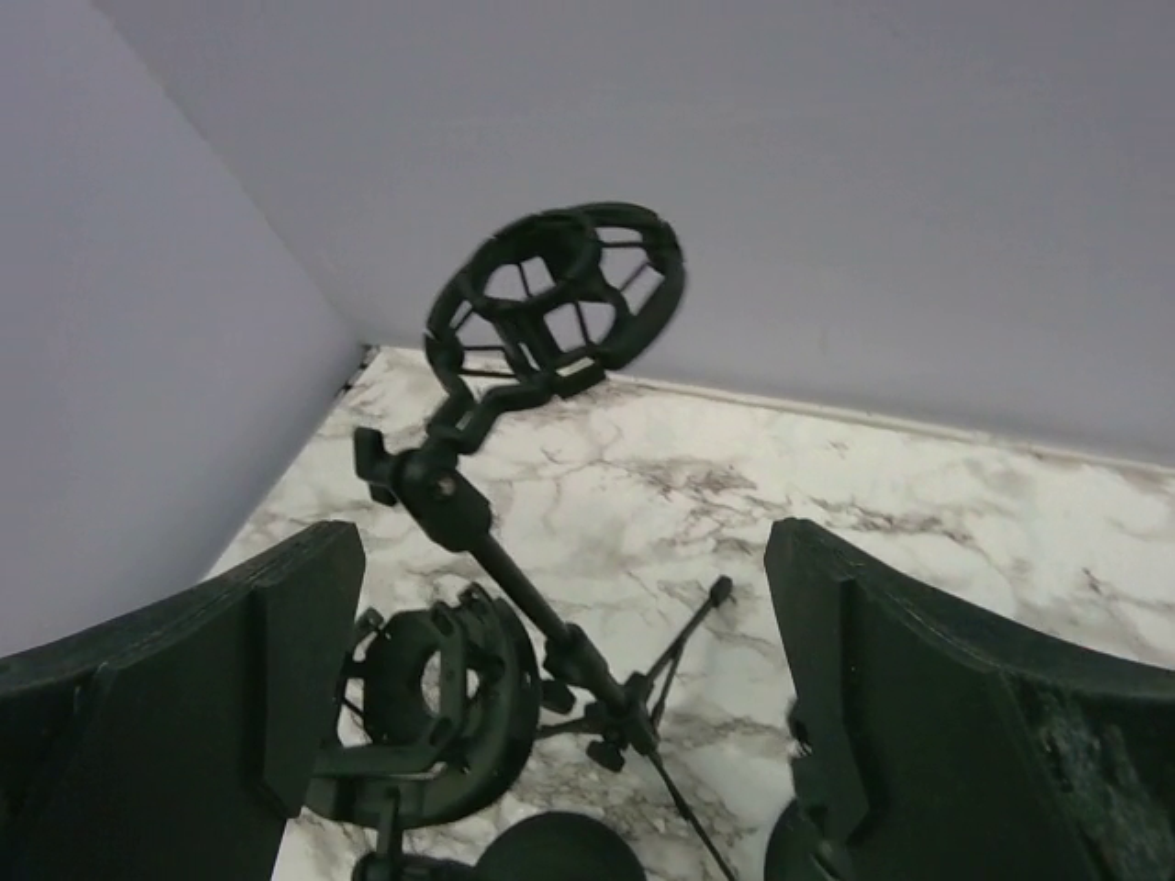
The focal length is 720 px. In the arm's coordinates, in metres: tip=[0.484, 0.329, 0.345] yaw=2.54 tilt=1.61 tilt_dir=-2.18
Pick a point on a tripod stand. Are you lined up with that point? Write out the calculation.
Tripod stand: at (417, 478)
Spot straight below the gripper: (761, 872)
Error right in the picture ≈ -0.058 m
Error up in the picture ≈ 0.055 m
Picture right, in the arm's axes = (cos(yaw), sin(yaw)) = (cos(2.54), sin(2.54)) = (-0.824, 0.566)
Picture up, in the arm's axes = (-sin(yaw), cos(yaw)) = (-0.566, -0.824)
Move = error right × picture right + error up × picture up = -0.058 × (-0.824, 0.566) + 0.055 × (-0.566, -0.824) = (0.017, -0.078) m
Target = tip + move = (0.484, 0.329) + (0.017, -0.078) = (0.501, 0.251) m
Length of the move = √(0.017² + (-0.078)²) = 0.080 m
Lined up (within 0.02 m)? 0.080 ≥ 0.02, so no
